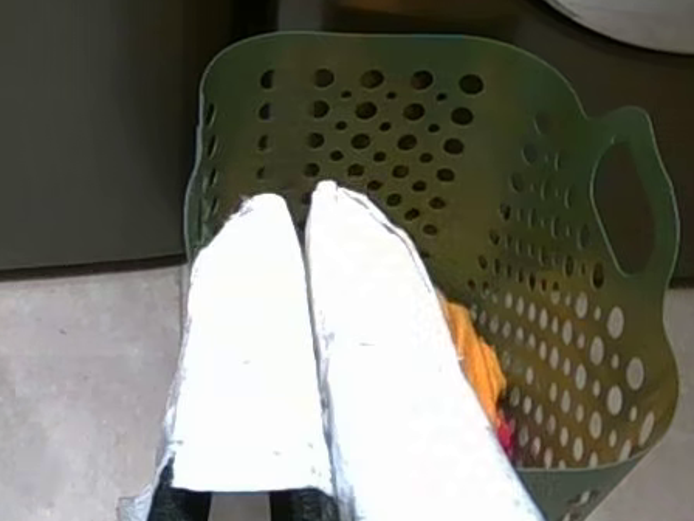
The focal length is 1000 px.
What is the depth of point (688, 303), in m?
1.033
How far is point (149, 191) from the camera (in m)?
0.949
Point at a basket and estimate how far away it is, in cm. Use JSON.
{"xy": [431, 118], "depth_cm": 82.9}
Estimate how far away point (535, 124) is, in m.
0.787
